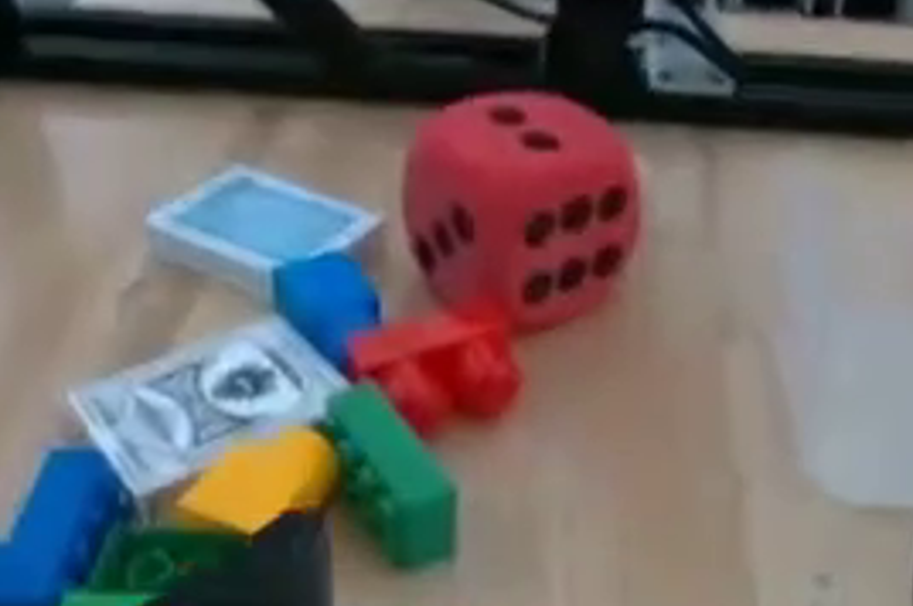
Q: To describe the die located at (519, 171) compared to the blue brick located at (325, 291) in real life, which word is accurate, bigger or smaller?
A: Bigger
Q: To crop the blue brick located at (325, 291) out of the photo while keeping the die located at (519, 171), which edge should you trim from: bottom or top?
A: Bottom
Q: If you resized a life-size image of the blue brick located at (325, 291) to match the actual dimensions of the die located at (519, 171), would you be enlarging it?
A: Yes
Q: Which would a vertical shutter slit moving right-to-left across the frame expose last, the die located at (519, 171) or the blue brick located at (325, 291)?
A: The blue brick
Q: Which edge should a side-to-side scan start from, right or left, if the die located at (519, 171) is meant to come after the blue brick located at (325, 291)?
A: Left
